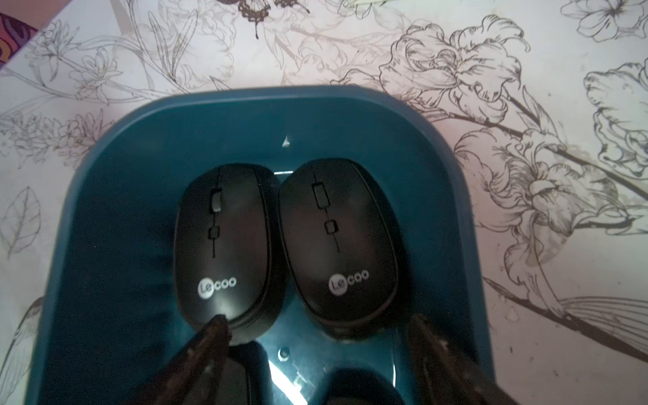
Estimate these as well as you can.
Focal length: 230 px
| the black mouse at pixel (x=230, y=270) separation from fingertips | 5.5 cm. |
